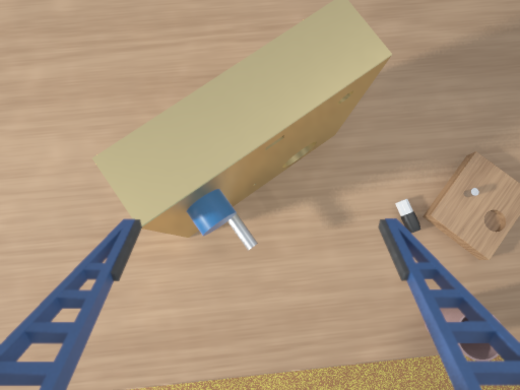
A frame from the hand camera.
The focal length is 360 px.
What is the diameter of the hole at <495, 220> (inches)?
0.9in
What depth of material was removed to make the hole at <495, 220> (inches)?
0.4in
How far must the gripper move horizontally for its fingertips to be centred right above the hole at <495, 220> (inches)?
9.8in
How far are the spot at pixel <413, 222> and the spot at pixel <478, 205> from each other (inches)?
2.8in
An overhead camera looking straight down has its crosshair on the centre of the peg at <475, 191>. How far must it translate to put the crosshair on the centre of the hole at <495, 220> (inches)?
1.5in
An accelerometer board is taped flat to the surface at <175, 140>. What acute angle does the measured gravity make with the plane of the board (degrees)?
90°
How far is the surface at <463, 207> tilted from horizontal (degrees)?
0°
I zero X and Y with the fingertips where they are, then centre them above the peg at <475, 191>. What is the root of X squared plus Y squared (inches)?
9.0in
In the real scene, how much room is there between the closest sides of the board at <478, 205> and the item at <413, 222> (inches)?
0.4in
